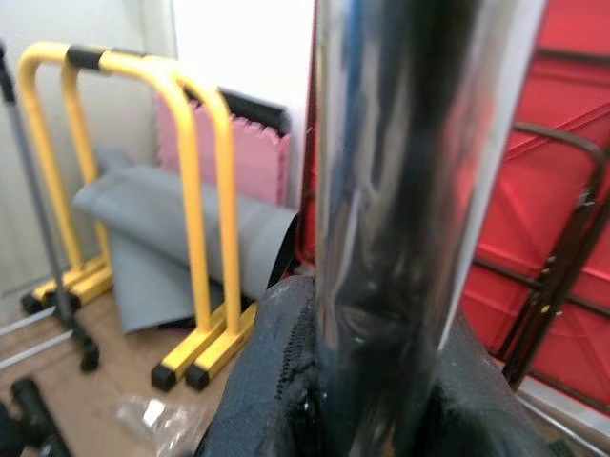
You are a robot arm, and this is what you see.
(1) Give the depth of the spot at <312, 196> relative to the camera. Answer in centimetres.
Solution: roughly 104.6 centimetres
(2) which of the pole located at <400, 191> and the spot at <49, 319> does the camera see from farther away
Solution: the spot at <49, 319>
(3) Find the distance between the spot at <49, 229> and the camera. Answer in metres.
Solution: roughly 0.932 metres
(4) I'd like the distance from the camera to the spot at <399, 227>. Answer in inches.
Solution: roughly 2.3 inches
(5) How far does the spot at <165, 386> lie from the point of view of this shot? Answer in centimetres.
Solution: roughly 96.4 centimetres
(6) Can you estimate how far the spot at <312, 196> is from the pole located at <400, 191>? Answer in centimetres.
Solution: roughly 99.1 centimetres
